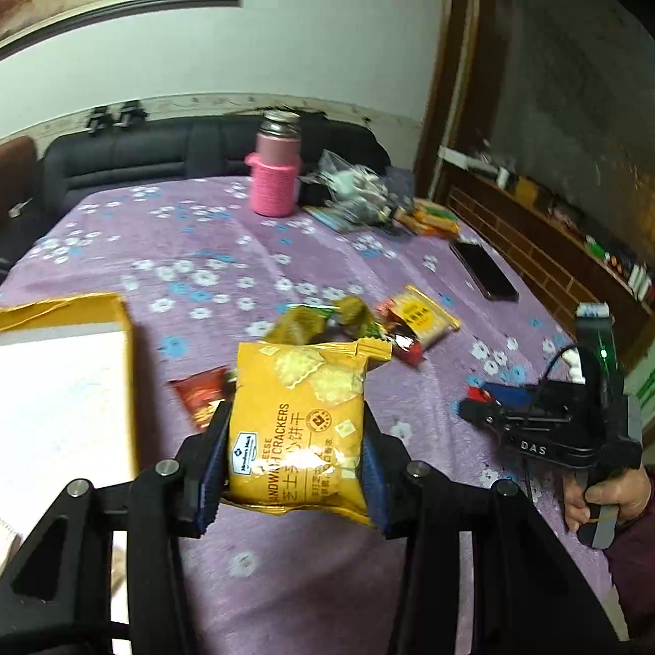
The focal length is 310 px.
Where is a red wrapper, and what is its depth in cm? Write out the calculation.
Pixel: (200, 398)
Endpoints: (183, 407), (227, 380)
Apparent size = sqrt((227 - 183)**2 + (407 - 380)**2) = 52 px
Physical size ~ 3.8 cm
Depth = focal length * physical size / apparent size = 310 * 3.8 / 52 = 22.7 cm
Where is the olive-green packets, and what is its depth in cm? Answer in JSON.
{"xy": [316, 322], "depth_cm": 27.8}
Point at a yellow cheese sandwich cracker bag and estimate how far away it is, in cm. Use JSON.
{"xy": [302, 423], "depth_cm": 9.8}
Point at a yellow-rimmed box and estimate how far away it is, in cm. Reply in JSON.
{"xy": [38, 308], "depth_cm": 23.1}
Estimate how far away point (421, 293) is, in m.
0.362
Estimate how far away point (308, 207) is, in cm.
54.5
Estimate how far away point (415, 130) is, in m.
1.524
